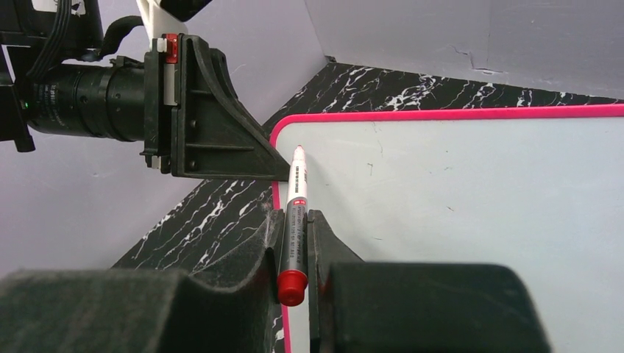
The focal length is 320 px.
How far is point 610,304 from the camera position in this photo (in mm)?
168

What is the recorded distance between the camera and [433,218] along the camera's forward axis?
0.655 ft

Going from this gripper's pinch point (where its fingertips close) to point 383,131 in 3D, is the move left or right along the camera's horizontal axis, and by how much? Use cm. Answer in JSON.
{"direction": "right", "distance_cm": 5.3}

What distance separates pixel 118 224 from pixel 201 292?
64.8 cm

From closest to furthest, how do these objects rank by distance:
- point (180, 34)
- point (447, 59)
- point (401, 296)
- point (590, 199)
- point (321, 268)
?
point (401, 296), point (321, 268), point (590, 199), point (180, 34), point (447, 59)

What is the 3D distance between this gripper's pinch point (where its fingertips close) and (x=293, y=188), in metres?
0.01

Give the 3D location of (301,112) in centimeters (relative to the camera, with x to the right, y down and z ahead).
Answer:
(-2.4, -14.4, 68.3)

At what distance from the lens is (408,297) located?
33mm

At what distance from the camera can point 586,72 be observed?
45.7 centimetres

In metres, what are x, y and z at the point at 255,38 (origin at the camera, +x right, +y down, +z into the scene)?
(-0.119, -0.297, 0.668)

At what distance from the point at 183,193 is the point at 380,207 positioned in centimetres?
50.5

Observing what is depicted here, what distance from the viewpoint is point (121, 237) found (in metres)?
0.59

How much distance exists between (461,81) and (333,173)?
460mm

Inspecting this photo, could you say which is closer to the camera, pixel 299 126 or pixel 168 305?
pixel 168 305

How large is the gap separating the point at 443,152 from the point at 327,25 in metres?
0.65

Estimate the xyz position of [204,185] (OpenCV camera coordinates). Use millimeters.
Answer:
(-208, 12, 617)

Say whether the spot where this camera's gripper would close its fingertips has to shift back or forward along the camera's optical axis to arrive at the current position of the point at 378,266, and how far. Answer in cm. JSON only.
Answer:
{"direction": "back", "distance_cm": 11.4}

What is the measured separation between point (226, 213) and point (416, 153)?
414mm

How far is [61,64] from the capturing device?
22.4 cm

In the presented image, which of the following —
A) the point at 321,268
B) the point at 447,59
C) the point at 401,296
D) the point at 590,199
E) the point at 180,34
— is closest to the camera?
the point at 401,296

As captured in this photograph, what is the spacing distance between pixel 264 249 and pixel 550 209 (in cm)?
16.1

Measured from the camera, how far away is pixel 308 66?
2.604 feet

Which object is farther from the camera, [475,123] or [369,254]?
[369,254]

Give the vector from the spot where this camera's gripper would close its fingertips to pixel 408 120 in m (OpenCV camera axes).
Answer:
(0.066, -0.054, 0.044)

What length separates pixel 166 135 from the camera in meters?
0.23

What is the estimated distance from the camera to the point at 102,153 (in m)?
0.53

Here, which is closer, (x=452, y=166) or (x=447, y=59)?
(x=452, y=166)
